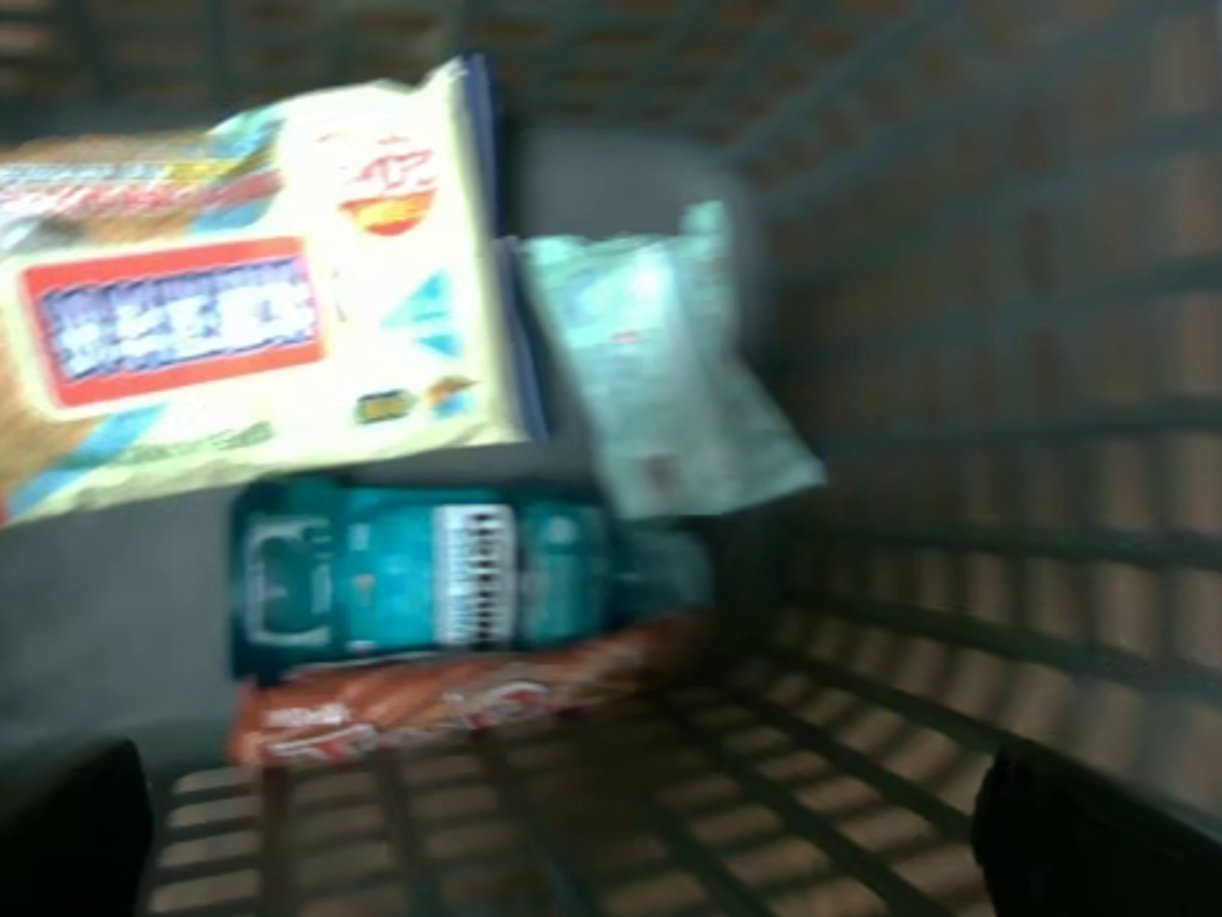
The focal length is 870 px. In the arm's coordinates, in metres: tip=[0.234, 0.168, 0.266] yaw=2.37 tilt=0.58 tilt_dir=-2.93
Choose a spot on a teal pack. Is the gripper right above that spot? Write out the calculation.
Teal pack: pixel (384, 575)
Going straight down, the gripper lands at: (334, 594)
Error right in the picture ≈ 0.016 m
Error up in the picture ≈ 0.006 m
Picture right, in the arm's axes = (cos(yaw), sin(yaw)) = (cos(2.37), sin(2.37)) = (-0.717, 0.697)
Picture up, in the arm's axes = (-sin(yaw), cos(yaw)) = (-0.697, -0.717)
Move = error right × picture right + error up × picture up = 0.016 × (-0.717, 0.697) + 0.006 × (-0.697, -0.717) = (-0.016, 0.007) m
New position = tip + move = (0.234, 0.168) + (-0.016, 0.007) = (0.218, 0.175) m
Distance to move = √((-0.016)² + 0.007²) = 0.017 m
Lined up (within 0.02 m)? 0.017 < 0.02, so yes
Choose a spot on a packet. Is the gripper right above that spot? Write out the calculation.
Packet: pixel (170, 312)
Going straight down, the gripper lands at: (334, 594)
Error right in the picture ≈ -0.053 m
Error up in the picture ≈ 0.090 m
Picture right, in the arm's axes = (cos(yaw), sin(yaw)) = (cos(2.37), sin(2.37)) = (-0.717, 0.697)
Picture up, in the arm's axes = (-sin(yaw), cos(yaw)) = (-0.697, -0.717)
Move = error right × picture right + error up × picture up = -0.053 × (-0.717, 0.697) + 0.090 × (-0.697, -0.717) = (-0.025, -0.101) m
New position = tip + move = (0.234, 0.168) + (-0.025, -0.101) = (0.209, 0.067) m
Distance to move = √((-0.025)² + (-0.101)²) = 0.104 m
Lined up (within 0.02 m)? 0.104 ≥ 0.02, so no
